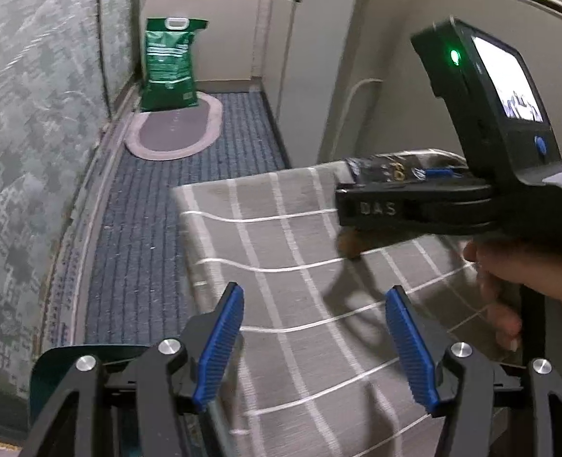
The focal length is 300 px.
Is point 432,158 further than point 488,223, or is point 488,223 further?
point 432,158

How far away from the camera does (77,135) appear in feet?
2.026

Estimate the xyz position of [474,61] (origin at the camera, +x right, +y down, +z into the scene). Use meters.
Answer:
(0.079, -0.069, 0.089)

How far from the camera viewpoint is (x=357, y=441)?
0.361 ft

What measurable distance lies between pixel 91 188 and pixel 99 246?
6.36 inches

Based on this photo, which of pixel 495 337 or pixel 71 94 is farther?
pixel 71 94

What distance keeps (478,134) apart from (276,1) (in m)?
1.229

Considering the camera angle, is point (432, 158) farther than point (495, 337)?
Yes

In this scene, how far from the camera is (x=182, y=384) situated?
0.070 meters

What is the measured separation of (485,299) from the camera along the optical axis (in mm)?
139

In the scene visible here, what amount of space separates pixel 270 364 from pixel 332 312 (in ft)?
0.184

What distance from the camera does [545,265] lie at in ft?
0.261

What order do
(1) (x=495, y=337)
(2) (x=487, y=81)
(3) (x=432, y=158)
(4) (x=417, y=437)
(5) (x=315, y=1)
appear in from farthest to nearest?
(5) (x=315, y=1) > (3) (x=432, y=158) > (1) (x=495, y=337) > (4) (x=417, y=437) > (2) (x=487, y=81)

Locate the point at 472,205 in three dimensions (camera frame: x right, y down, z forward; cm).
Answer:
(7.4, -0.8, 9.7)

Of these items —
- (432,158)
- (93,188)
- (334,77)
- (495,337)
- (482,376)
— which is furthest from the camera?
(93,188)

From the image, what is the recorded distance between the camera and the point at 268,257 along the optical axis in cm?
19.2

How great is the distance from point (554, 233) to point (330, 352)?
12.6cm

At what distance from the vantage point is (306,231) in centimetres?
21.4

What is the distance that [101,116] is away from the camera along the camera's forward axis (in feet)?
2.563

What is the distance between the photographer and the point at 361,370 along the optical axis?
14.4 centimetres

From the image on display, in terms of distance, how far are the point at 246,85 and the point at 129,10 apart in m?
0.710

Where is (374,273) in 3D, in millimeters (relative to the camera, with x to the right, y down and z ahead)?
(65, 32, 199)

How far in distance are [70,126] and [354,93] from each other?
67.5 centimetres
